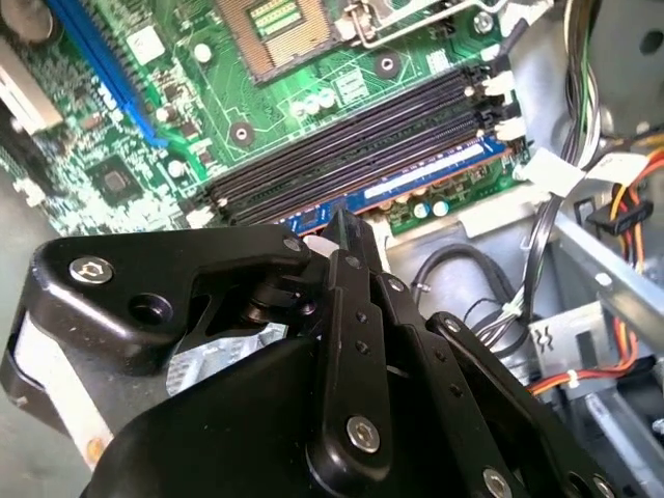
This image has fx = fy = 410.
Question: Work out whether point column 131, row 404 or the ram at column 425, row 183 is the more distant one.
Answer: the ram at column 425, row 183

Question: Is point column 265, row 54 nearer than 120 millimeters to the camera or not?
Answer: no

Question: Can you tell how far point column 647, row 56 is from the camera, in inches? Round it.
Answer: 7 inches

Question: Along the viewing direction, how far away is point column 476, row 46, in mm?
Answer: 179 millimeters

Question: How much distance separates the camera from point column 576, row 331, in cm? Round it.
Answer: 20 centimeters

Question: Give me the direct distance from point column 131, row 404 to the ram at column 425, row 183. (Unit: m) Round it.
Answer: 0.14 meters

